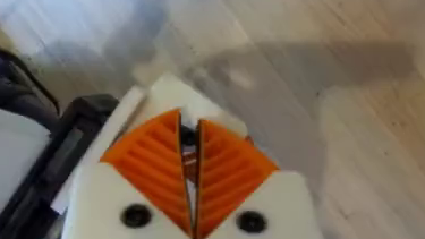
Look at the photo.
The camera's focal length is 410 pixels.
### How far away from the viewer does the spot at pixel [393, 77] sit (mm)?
354mm

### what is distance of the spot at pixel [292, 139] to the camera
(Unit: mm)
371mm

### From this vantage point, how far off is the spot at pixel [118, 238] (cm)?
12.9cm

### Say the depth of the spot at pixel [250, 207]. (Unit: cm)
14.5cm

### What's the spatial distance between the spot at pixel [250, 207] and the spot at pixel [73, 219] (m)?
0.060m

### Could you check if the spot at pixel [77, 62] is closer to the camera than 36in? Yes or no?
yes

